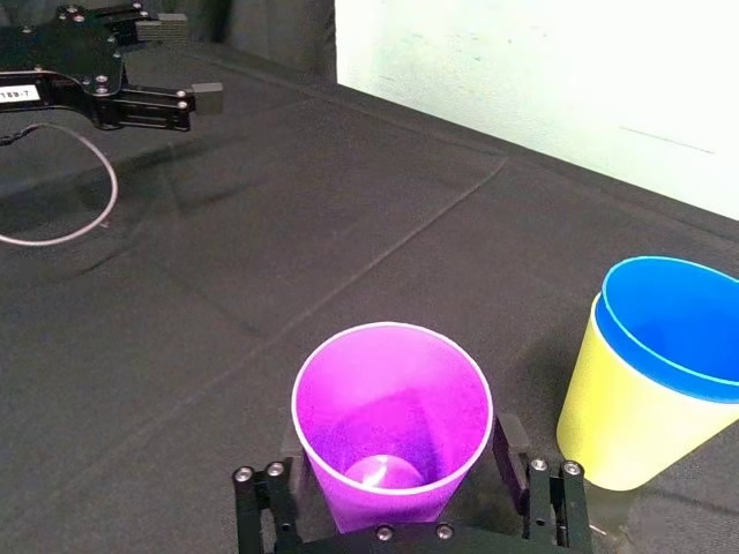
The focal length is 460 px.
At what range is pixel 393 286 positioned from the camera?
1.009ft

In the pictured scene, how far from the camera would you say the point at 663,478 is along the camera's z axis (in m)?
0.212

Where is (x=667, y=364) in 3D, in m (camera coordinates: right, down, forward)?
(0.093, 0.025, 0.143)

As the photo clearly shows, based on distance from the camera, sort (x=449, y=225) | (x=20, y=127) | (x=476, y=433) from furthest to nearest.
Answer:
(x=20, y=127)
(x=449, y=225)
(x=476, y=433)

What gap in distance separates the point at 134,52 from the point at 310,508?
0.741 metres

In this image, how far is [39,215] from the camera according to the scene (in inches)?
14.02

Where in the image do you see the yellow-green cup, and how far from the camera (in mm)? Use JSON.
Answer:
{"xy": [624, 432], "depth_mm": 174}

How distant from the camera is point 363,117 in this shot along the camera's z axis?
519 mm

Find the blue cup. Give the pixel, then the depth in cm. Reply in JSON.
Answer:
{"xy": [674, 319], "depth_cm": 19.2}

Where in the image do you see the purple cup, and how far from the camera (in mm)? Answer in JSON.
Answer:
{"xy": [393, 420], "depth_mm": 197}

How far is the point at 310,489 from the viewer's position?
0.203m

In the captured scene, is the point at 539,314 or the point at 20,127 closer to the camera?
the point at 539,314

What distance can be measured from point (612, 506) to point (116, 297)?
30.2 cm

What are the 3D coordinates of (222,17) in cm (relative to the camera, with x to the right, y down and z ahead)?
(-25.6, -45.0, 76.0)

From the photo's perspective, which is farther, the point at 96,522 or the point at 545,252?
the point at 545,252

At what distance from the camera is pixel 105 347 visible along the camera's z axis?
26.1cm

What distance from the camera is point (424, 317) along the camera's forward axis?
11.25 inches

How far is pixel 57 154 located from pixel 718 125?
0.750 m

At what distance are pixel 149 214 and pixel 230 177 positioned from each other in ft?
0.262

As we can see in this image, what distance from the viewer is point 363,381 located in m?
0.182
